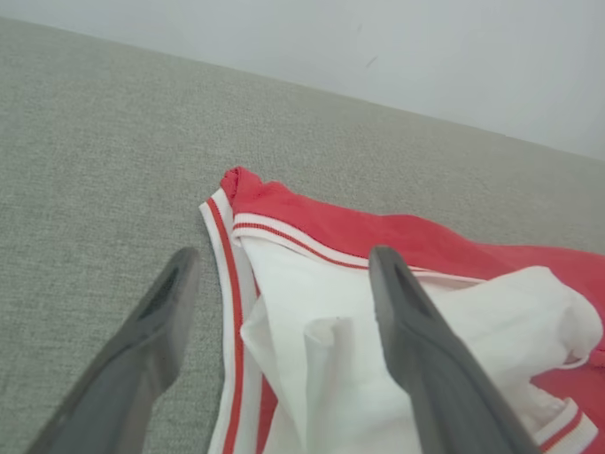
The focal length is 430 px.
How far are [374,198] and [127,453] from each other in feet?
0.730

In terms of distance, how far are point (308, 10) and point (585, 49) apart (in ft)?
1.340

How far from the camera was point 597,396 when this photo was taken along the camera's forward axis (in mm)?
203

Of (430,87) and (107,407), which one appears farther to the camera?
(430,87)

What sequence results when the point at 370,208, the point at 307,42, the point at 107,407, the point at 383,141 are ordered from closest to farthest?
the point at 107,407, the point at 370,208, the point at 383,141, the point at 307,42

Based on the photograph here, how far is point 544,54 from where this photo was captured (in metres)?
0.633

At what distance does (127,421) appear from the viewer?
67mm

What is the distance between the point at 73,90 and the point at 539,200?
34.6cm

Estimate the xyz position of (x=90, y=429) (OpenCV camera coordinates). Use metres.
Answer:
(-0.032, 0.031, 0.062)

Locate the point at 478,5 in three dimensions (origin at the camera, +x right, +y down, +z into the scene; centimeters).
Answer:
(22.9, -28.8, 58.0)

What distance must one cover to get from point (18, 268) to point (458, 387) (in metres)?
0.164

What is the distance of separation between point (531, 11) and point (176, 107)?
53.7 cm

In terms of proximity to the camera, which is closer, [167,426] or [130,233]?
[167,426]

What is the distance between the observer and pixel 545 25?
2.000ft

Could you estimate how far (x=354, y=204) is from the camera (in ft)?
0.844

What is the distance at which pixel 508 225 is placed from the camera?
297mm

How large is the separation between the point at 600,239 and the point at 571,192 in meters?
0.073

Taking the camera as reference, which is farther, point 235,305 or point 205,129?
point 205,129

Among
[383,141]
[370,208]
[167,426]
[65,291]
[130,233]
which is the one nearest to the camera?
[167,426]

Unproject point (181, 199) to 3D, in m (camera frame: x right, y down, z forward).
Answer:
(-0.061, -0.014, 0.215)

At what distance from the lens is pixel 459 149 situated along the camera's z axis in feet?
1.260

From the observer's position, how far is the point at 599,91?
0.683 meters

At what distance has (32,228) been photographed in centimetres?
17.6
